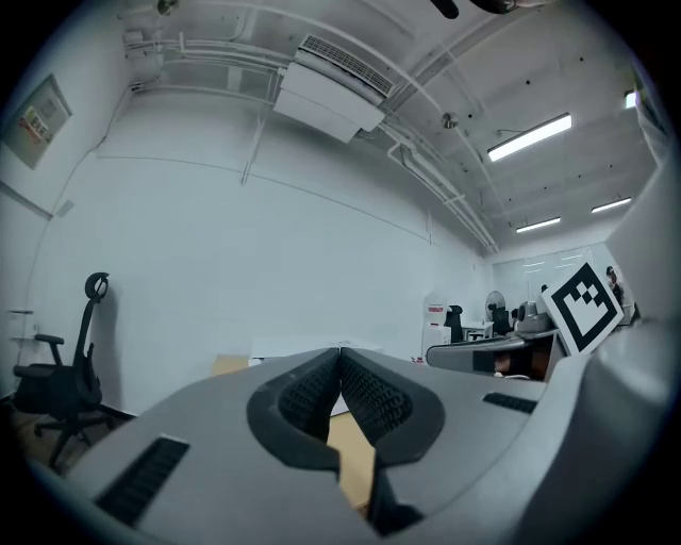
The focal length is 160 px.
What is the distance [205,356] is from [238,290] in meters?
0.55

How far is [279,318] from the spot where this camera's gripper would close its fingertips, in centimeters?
124.8

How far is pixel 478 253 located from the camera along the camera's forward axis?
4.55 m

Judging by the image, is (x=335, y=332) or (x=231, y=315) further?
(x=335, y=332)

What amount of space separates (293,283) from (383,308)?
108.6 cm

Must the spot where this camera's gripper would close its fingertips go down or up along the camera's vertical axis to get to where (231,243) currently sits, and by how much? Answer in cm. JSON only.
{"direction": "up", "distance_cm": 25.4}

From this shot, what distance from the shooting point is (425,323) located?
2.21m

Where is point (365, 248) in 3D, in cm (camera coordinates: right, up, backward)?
(29.5, 23.5, -177.8)

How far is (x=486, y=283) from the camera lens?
4.65 meters

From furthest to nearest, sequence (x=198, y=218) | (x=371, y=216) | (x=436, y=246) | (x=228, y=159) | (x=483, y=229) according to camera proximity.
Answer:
(x=483, y=229) > (x=436, y=246) > (x=371, y=216) > (x=228, y=159) > (x=198, y=218)

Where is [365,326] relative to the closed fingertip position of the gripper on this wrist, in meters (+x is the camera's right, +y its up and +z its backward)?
(0.271, -0.550, -1.531)

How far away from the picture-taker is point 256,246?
1.19 m

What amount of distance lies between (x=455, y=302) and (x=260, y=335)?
3.59 meters

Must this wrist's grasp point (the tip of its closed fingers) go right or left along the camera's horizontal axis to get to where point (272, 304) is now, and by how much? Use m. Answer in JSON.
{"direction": "left", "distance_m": 0.528}

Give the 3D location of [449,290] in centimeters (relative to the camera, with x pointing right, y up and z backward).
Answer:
(219.9, -41.2, -283.4)

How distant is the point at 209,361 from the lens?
0.88 m

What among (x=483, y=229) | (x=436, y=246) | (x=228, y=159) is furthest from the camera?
(x=483, y=229)

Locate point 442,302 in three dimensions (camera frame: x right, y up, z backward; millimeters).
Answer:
(1508, -490, -2103)

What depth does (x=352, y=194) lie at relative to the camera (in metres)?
1.81

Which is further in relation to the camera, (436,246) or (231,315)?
(436,246)

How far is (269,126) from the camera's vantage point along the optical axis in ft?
4.46

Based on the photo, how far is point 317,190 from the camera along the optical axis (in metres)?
1.56

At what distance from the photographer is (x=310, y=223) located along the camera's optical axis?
1.47 meters

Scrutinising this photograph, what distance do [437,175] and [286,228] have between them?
7.193 ft

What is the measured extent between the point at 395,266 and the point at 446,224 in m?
2.30

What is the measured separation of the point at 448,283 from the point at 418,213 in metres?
1.51

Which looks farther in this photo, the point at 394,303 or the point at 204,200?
the point at 394,303
